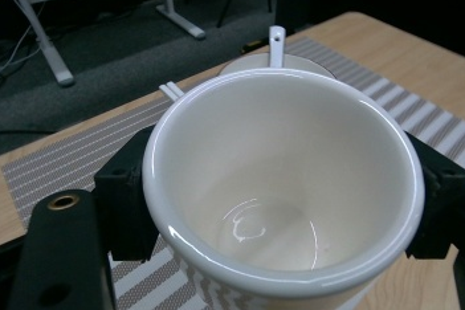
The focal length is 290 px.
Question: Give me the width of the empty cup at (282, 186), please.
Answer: ~0.07 m

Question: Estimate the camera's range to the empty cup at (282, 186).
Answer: ~0.12 m

